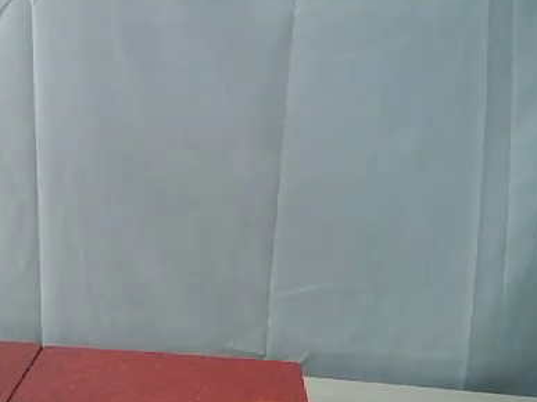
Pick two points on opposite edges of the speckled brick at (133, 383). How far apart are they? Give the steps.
Physical size ~ 23.3 cm
Endpoints: (25, 377), (305, 393)
Size in the image = sqrt((305 - 25)**2 + (393 - 377)**2) = 280 px
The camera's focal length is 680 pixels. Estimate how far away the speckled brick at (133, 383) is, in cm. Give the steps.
Depth = focal length * physical size / size in the image = 680 * 23.3 / 280 = 56.6 cm
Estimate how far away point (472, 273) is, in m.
0.72
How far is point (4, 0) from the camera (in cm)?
65.6
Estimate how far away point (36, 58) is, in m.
0.67
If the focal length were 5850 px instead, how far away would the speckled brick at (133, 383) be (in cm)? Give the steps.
Depth = focal length * physical size / size in the image = 5850 * 23.3 / 280 = 486.8 cm
